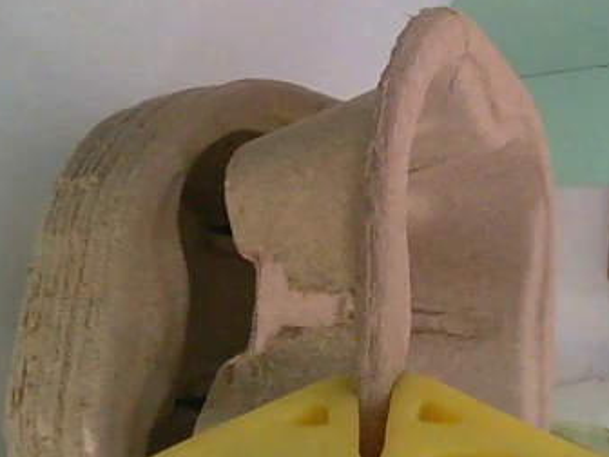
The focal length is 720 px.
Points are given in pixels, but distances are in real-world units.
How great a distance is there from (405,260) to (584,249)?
1.098 ft

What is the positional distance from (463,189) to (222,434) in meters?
0.08

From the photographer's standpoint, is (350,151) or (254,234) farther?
(254,234)

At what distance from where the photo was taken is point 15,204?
0.19 meters

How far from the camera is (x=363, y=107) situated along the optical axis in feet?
0.37

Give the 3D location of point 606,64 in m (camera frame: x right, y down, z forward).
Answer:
(0.112, -0.060, 0.251)

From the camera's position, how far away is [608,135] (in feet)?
0.86

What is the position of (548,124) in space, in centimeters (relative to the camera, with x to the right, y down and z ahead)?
(9.8, -4.2, 27.8)

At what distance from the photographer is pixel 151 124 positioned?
0.14 m

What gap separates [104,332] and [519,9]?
226mm

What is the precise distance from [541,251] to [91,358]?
88 millimetres

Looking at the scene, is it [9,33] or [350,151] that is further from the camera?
[9,33]

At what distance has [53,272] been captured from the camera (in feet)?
0.47

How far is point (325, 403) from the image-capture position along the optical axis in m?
0.09

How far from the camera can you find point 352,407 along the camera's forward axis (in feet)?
0.28

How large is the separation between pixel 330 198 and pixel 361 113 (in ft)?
0.05

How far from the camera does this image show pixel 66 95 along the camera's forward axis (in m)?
0.20

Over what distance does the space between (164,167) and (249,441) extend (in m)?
0.07

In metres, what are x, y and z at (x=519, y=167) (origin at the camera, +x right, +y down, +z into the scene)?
(0.043, -0.012, 0.139)

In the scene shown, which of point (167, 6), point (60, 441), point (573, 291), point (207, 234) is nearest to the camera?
point (60, 441)

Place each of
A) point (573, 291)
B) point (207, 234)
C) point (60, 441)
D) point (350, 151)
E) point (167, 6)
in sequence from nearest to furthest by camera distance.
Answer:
point (350, 151) → point (60, 441) → point (207, 234) → point (167, 6) → point (573, 291)

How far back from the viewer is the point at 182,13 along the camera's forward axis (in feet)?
0.73
